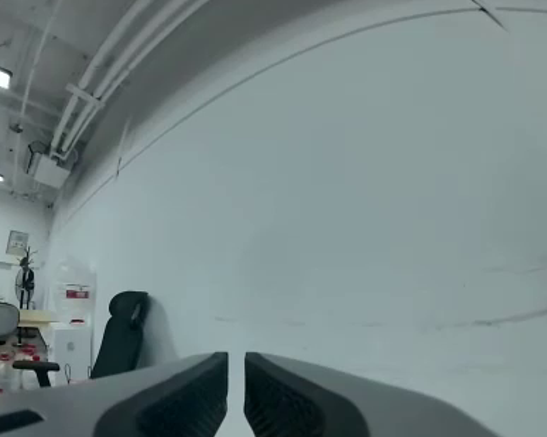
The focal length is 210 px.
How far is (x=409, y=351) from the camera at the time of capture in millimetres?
407

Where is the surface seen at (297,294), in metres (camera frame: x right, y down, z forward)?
(0.071, 0.211, 0.575)

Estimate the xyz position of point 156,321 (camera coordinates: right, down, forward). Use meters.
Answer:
(-0.526, 0.468, 0.802)

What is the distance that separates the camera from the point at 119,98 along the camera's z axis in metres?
2.343

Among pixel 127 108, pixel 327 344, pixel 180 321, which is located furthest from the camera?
pixel 127 108

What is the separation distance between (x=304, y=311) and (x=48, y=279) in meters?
4.870

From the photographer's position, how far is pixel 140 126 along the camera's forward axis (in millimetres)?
1630

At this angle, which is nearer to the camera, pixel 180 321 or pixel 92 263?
pixel 180 321

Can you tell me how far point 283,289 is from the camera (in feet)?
1.959

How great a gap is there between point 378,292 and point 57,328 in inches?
73.45

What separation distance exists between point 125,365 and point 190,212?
2.303ft

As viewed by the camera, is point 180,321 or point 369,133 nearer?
point 369,133

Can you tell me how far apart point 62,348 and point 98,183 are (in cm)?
172.6

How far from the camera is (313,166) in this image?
687 millimetres

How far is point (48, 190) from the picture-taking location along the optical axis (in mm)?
3393

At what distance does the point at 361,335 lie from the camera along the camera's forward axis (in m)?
0.467

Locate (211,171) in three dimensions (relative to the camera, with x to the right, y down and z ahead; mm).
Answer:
(-271, -213, 918)

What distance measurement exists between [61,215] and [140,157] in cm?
343.3

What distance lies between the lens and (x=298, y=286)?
1.905 ft

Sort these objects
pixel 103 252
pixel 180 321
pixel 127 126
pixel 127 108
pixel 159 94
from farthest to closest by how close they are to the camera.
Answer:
pixel 127 108 → pixel 127 126 → pixel 159 94 → pixel 103 252 → pixel 180 321

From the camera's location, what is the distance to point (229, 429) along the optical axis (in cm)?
42.8

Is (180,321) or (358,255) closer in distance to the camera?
(358,255)

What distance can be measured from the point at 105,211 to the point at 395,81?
209.7 centimetres
